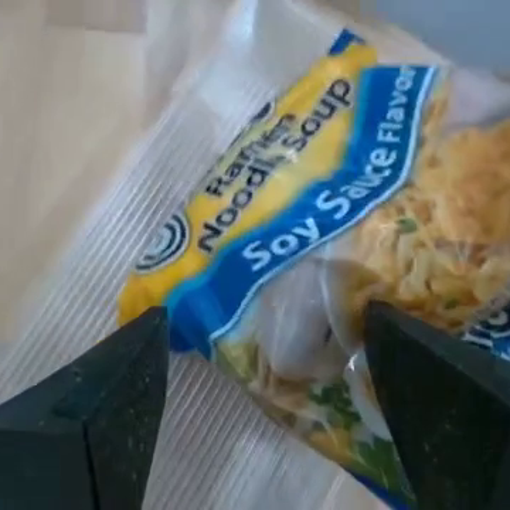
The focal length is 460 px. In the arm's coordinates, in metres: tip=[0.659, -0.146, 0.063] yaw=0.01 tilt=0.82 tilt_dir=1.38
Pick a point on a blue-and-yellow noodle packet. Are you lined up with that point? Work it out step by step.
Blue-and-yellow noodle packet: pixel (360, 213)
Spot straight below the gripper: (261, 332)
Error right in the image ≈ 0.019 m
Error up in the image ≈ 0.025 m
Image right, in the arm's axes = (cos(yaw), sin(yaw)) = (cos(0.01), sin(0.01)) = (1.000, 0.010)
Image up, in the arm's axes = (-sin(yaw), cos(yaw)) = (-0.010, 1.000)
Move = error right · image right + error up · image up = 0.019 · (1.000, 0.010) + 0.025 · (-0.010, 1.000) = (0.019, 0.025) m
Goal = tip + move = (0.659, -0.146) + (0.019, 0.025) = (0.678, -0.121) m
Length of the move = √(0.019² + 0.025²) = 0.031 m
Lined up (within 0.02 m)? 0.031 ≥ 0.02, so no
